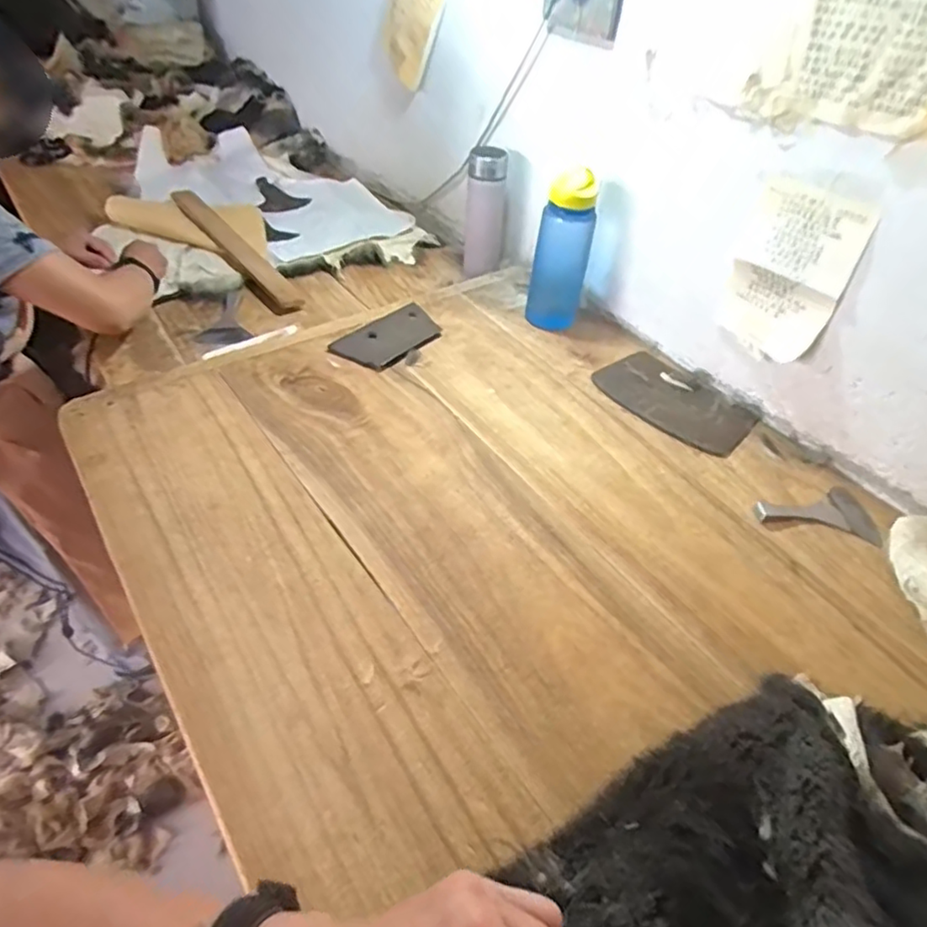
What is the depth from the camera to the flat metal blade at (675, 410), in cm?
86.5
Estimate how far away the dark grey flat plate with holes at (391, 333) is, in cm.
93.4
